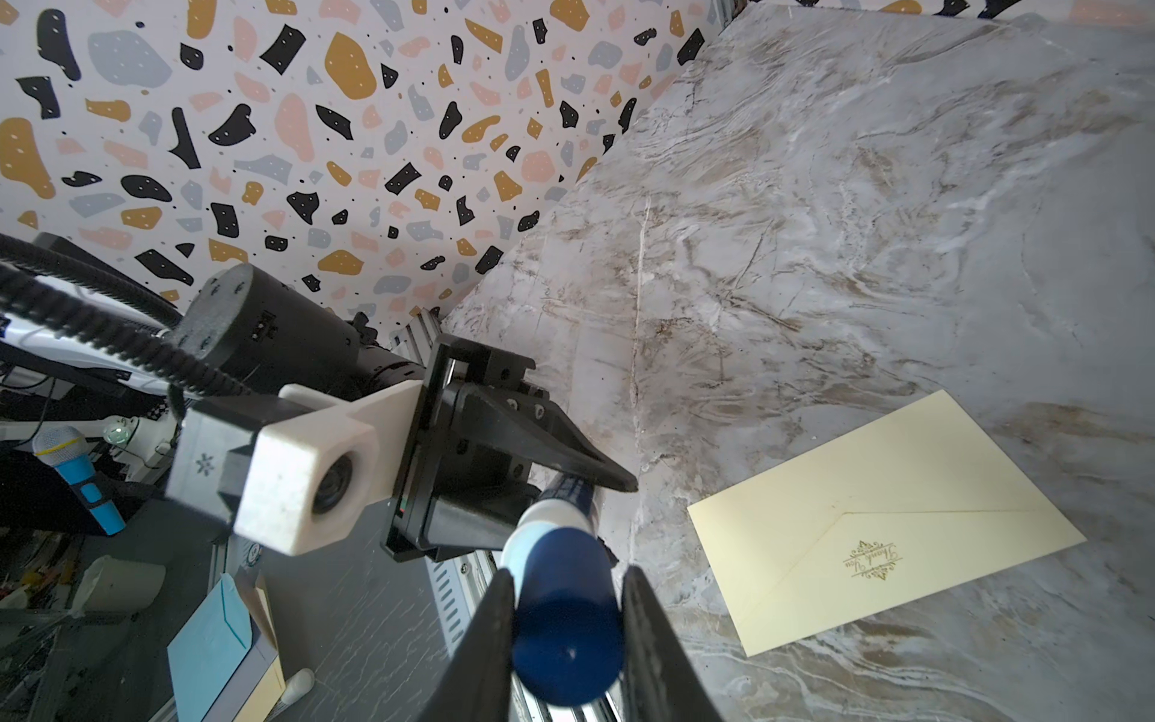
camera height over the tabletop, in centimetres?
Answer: 39.0 centimetres
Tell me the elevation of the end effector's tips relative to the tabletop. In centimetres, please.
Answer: 29.7 centimetres
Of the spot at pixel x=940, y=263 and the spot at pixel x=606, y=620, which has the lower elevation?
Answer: the spot at pixel x=940, y=263
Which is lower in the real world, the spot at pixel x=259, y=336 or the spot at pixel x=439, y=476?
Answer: the spot at pixel x=439, y=476
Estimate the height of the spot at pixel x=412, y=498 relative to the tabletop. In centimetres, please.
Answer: 26.2 centimetres
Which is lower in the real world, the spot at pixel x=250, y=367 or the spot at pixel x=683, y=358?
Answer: the spot at pixel x=683, y=358
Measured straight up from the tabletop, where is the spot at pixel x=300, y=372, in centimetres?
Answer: 30.2 centimetres
